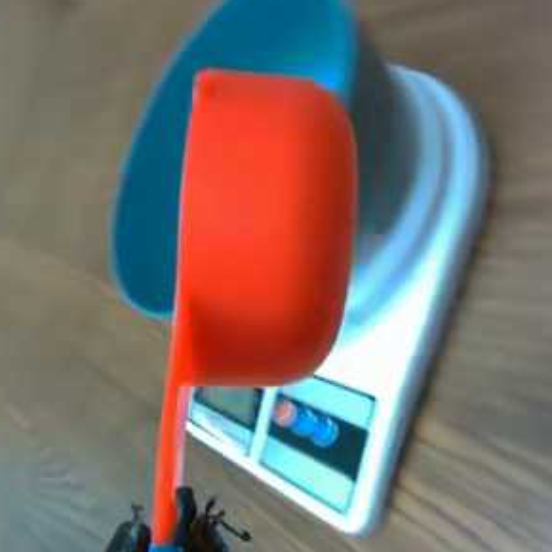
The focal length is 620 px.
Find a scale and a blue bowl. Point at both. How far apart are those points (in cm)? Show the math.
Scale: at (313, 434), depth ≈ 29.9 cm
Blue bowl: at (275, 31), depth ≈ 31.1 cm
Difference across the image ≈ 20.2 cm
Depth difference = 31.1 − 29.9 = 1.2 cm
Distance = √(difference across the image² + depth difference²) = √(20.2² + 1.2²) = 20.2 cm
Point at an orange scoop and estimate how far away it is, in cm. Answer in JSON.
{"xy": [271, 155], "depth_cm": 10.1}
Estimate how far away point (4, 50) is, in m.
0.955
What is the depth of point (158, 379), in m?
0.456
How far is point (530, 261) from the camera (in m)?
0.255
